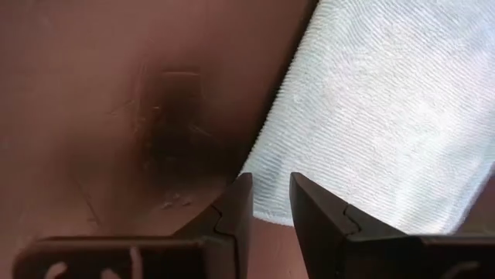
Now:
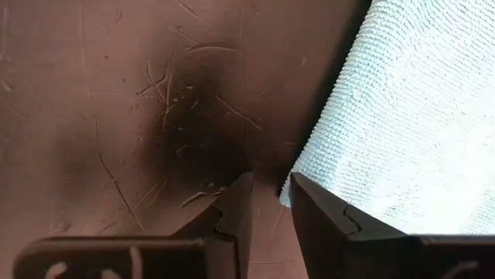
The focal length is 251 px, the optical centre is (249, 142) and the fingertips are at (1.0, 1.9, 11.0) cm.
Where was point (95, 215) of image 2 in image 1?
[66, 226]
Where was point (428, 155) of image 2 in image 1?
[365, 158]
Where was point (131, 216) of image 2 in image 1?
[101, 225]
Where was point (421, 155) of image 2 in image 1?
[358, 157]
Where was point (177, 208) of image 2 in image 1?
[146, 217]
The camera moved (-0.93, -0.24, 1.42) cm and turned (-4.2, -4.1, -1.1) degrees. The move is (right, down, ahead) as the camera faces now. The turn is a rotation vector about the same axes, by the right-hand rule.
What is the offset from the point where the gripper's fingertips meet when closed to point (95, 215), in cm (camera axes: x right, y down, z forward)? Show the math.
In image 1: (66, 226)
Lens distortion: small
Corrected for the turn = (66, 226) rotated by (4.2, 4.1, 1.1) degrees = (94, 199)
Parallax in y = 199 - 215 = -16 px
Pixels from centre = 199 - 142 = 57 px
Depth = (focal length * move down - pixels from centre * move ahead) / parallax = (251 * (-0.24) - 57 * 1.42) / (-16) = (-60.24 - 80.94) / (-16) = -141.18 / (-16) = 8.8 cm
Right of the camera = (x - centre x) * depth / focal length = (95 - 249) * 8.8 / 251 = -5.4 cm
Down from the camera = (y - centre y) * depth / focal length = (215 - 142) * 8.8 / 251 = 2.6 cm
From the fingertips = (right, down, depth) - fingertips = (-5.4, 2.6, 8.8) - (1.0, 1.9, 11.0) = (-6.4, 0.7, -2.2) cm
Would the fingertips close on that exact spot? no
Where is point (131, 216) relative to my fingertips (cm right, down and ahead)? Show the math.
In image 1: (101, 225)
Lens distortion: small
Corrected for the turn = (101, 225) rotated by (4.2, 4.1, 1.1) degrees = (126, 200)
Parallax in y = 200 - 216 = -16 px
Pixels from centre = 200 - 142 = 58 px
Depth = (focal length * move down - pixels from centre * move ahead) / parallax = (251 * (-0.24) - 58 * 1.42) / (-16) = (-60.24 - 82.36) / (-16) = -142.6 / (-16) = 8.9 cm
Right of the camera = (x - centre x) * depth / focal length = (131 - 249) * 8.9 / 251 = -4.2 cm
Down from the camera = (y - centre y) * depth / focal length = (216 - 142) * 8.9 / 251 = 2.6 cm
From the fingertips = (right, down, depth) - fingertips = (-4.2, 2.6, 8.9) - (1.0, 1.9, 11.0) = (-5.2, 0.7, -2.1) cm
Would the fingertips close on that exact spot? no
